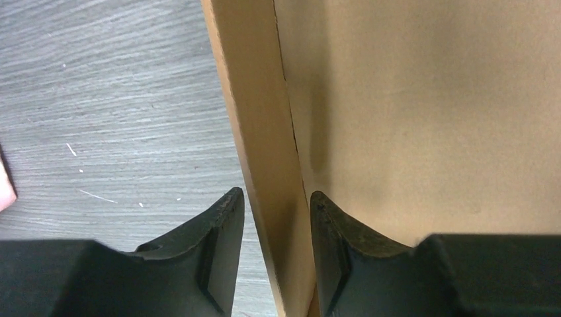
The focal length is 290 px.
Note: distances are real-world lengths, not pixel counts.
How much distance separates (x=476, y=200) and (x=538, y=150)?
3.4 centimetres

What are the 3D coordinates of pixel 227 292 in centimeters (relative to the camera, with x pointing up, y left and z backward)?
(-4.7, 1.9, -10.1)

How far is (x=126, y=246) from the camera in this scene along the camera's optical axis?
23.9 centimetres

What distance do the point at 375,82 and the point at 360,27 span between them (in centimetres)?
2.6

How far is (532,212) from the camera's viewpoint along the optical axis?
13.7cm

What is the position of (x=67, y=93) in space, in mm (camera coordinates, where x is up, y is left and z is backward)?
(46, 146, -195)

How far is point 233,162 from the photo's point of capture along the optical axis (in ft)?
0.58

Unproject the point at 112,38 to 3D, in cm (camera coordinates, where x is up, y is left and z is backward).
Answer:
(7.3, 10.0, -16.9)

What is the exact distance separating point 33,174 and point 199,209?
0.16 metres

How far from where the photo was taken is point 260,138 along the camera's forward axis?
0.367ft

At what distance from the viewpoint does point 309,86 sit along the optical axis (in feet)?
0.47

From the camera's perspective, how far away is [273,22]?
0.13 metres

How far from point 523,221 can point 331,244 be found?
0.393 feet

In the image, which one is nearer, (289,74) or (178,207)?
(289,74)

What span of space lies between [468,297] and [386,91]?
12.0cm

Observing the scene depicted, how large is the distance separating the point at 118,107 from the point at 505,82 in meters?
0.21

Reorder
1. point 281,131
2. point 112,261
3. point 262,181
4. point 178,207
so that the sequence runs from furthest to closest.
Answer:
point 178,207
point 281,131
point 262,181
point 112,261

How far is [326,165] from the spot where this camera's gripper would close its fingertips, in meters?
0.03

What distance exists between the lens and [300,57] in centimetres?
14.0

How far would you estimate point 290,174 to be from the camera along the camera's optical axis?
0.14m

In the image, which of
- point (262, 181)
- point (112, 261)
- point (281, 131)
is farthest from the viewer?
point (281, 131)

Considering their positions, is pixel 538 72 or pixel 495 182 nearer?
pixel 538 72

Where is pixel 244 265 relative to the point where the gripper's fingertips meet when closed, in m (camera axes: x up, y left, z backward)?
(-0.059, 0.024, -0.058)

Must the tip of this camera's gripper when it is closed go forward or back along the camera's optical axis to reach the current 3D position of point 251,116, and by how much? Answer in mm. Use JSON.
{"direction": "back", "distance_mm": 44}

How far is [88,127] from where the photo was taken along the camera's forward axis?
0.660 feet

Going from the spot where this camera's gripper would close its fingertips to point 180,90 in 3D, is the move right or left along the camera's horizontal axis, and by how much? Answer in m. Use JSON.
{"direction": "left", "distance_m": 0.057}
